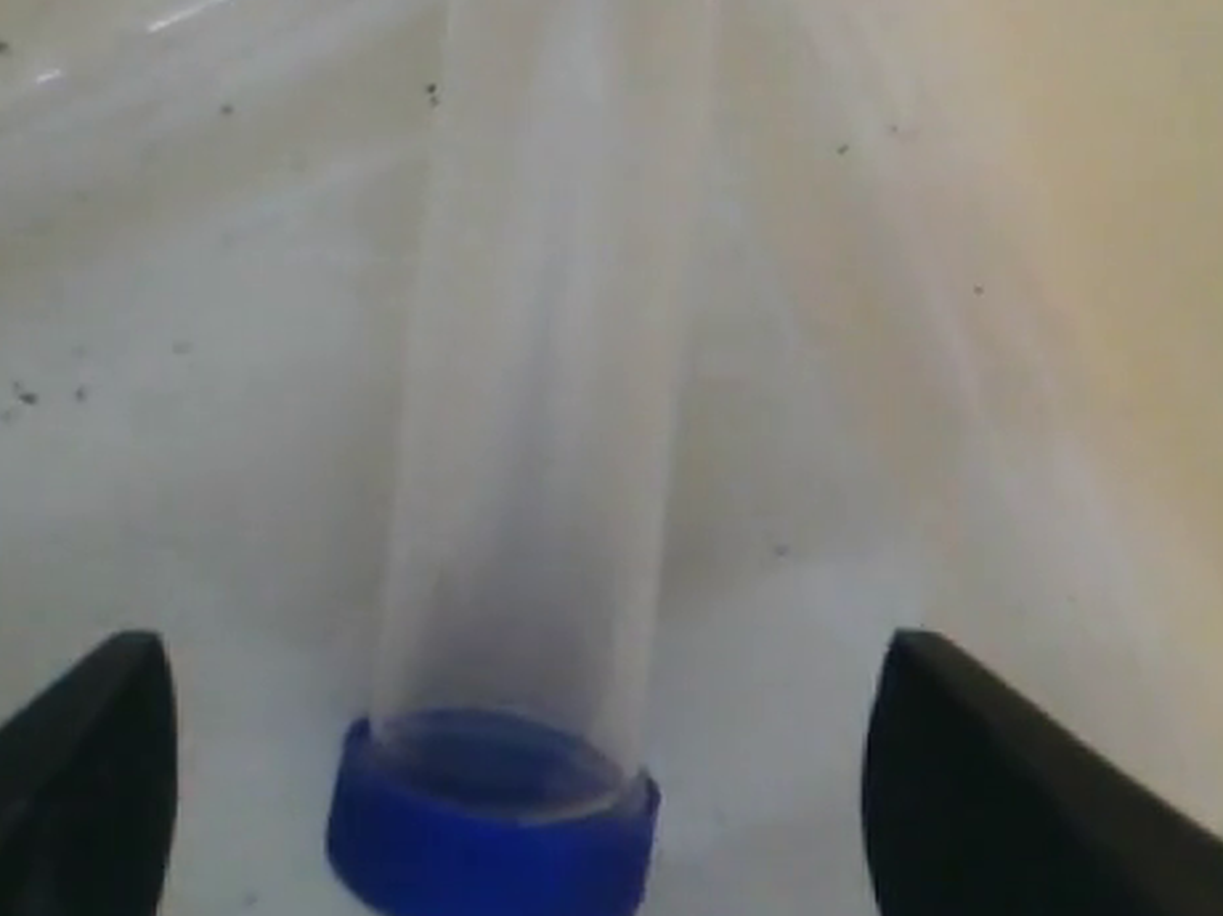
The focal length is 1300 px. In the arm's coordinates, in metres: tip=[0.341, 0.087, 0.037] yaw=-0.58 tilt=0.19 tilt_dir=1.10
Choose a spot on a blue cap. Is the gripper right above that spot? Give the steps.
Blue cap: at (460, 861)
Spot straight below the gripper: (531, 594)
Offset right in the image ≈ -0.006 m
Offset up in the image ≈ -0.012 m
Image right, in the arm's axes = (cos(yaw), sin(yaw)) = (cos(-0.58), sin(-0.58)) = (0.836, -0.548)
Image up, in the arm's axes = (-sin(yaw), cos(yaw)) = (0.548, 0.836)
Move = offset right × image right + offset up × image up = -0.006 × (0.836, -0.548) + (-0.012) × (0.548, 0.836) = (-0.012, -0.007) m
Goal = tip + move = (0.341, 0.087) + (-0.012, -0.007) = (0.329, 0.080) m
Length of the move = √((-0.012)² + (-0.007)²) = 0.014 m
Lined up (within 0.02 m)? 0.014 < 0.02, so yes
